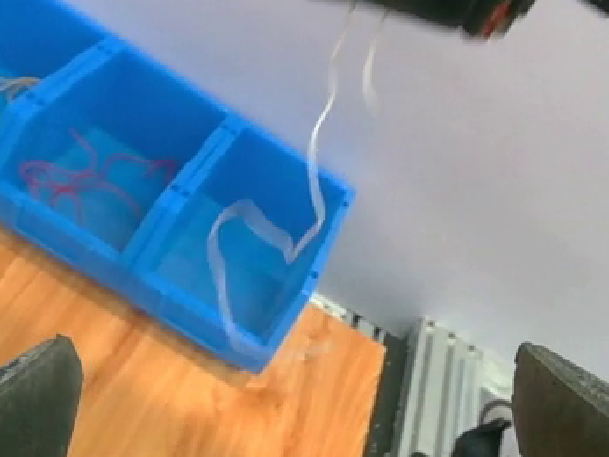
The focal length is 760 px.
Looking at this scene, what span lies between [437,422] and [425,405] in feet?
0.077

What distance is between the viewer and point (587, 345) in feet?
3.001

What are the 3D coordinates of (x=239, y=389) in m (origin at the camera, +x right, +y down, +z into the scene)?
(-0.062, 0.154, 0.718)

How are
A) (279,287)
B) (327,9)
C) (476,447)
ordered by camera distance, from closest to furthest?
(476,447) → (327,9) → (279,287)

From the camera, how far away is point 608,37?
72.3cm

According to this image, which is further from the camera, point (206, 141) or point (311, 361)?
point (206, 141)

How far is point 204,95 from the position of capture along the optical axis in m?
0.834

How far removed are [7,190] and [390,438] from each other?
0.445 metres

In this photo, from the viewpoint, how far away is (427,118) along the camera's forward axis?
807 mm

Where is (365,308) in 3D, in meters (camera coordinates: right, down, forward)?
(0.077, 0.101, 0.953)

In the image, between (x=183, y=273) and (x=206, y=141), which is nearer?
(x=183, y=273)

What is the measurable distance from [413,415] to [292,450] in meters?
0.169

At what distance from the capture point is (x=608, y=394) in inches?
4.38

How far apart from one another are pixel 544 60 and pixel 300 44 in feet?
0.802

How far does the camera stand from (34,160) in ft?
2.457

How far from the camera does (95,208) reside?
78.8 centimetres

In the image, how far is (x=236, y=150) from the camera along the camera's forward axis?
0.844 metres
